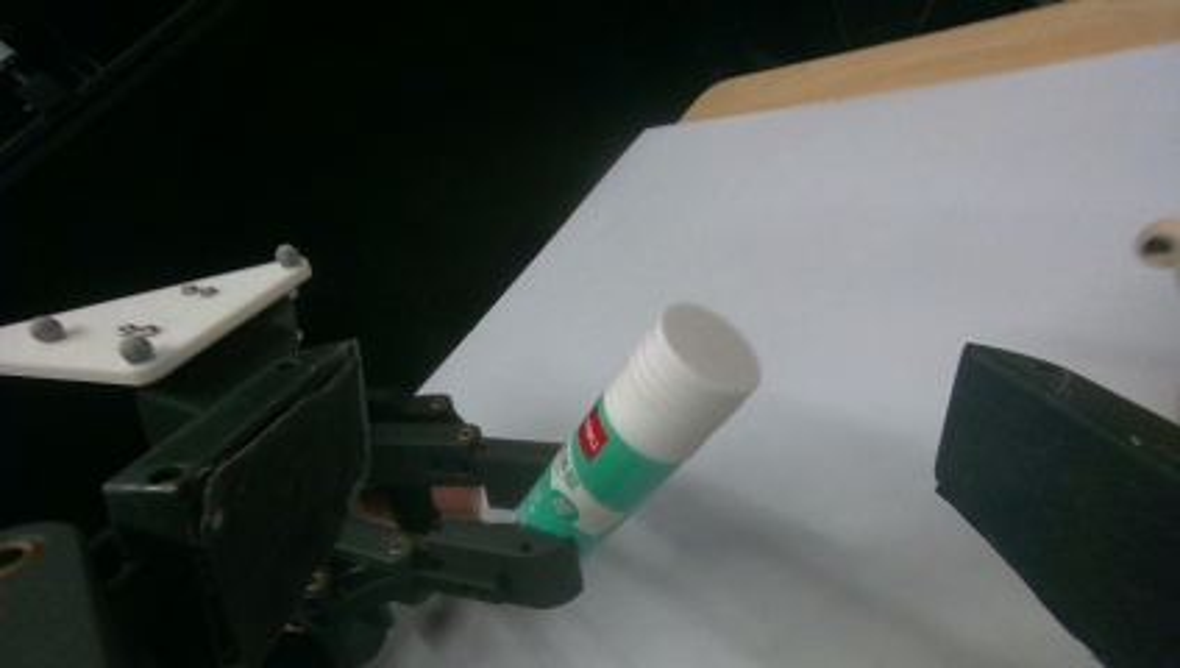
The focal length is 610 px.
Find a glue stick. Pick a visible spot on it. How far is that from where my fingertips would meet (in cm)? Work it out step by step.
Where the fingertips would meet: at (636, 380), depth ~ 11.2 cm
Glue stick: at (686, 382), depth ~ 11.9 cm
Forward = object depth - fingertip depth = 11.9 - 11.2 = 0.7 cm
Right of the fingertips ~ 1.0 cm
Down from the fingertips ~ 0.1 cm
Distance = sqrt(forward**2 + right**2 + down**2) = sqrt(0.7**2 + 1.0**2 + 0.1**2) = 1.2 cm
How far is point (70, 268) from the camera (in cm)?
76.1
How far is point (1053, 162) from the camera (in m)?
0.270
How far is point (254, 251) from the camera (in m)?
0.869
